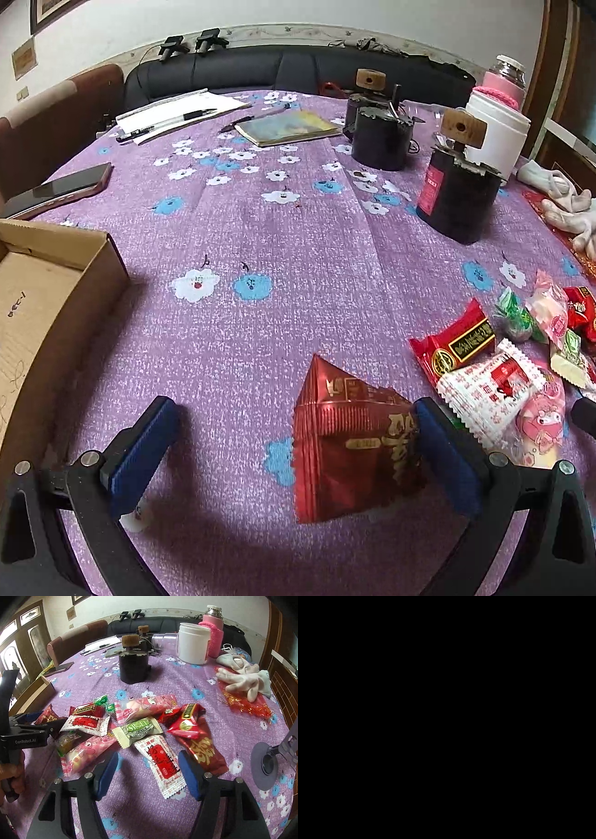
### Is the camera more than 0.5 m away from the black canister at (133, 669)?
Nope

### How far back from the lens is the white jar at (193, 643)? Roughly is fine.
0.21 m

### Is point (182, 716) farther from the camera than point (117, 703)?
Nope

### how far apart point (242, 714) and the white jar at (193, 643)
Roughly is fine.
0.19 m

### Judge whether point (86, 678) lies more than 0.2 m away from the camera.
Yep

